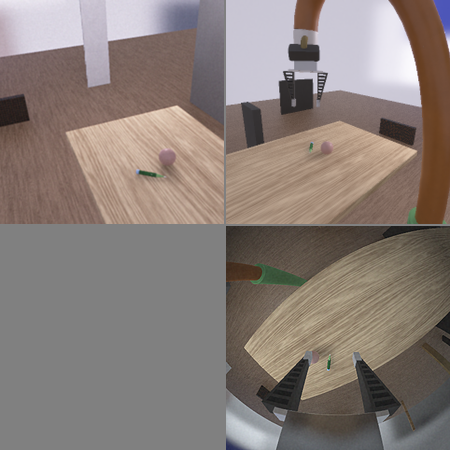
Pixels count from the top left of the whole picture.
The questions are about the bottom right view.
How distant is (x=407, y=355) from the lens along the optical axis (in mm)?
1565

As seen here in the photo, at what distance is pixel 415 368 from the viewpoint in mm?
1750

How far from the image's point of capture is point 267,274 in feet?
0.99

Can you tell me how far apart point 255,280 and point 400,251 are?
0.61m

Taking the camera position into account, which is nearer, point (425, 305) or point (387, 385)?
point (425, 305)

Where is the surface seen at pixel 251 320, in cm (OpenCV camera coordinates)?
(-122.0, -25.0, 114.1)

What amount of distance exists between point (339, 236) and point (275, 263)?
809 mm

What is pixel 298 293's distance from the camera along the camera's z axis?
0.35 meters

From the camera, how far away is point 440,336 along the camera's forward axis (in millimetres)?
1474

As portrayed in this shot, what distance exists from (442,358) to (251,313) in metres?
2.89

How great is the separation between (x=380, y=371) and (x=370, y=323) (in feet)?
4.96

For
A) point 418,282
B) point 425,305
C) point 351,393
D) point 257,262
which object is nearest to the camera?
point 418,282

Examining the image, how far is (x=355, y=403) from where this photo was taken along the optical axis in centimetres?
206.8

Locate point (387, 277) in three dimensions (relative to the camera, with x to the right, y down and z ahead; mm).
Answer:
(200, -236, 342)

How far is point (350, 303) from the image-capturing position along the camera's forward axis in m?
0.38

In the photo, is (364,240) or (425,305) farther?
(364,240)

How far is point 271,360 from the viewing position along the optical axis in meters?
0.47
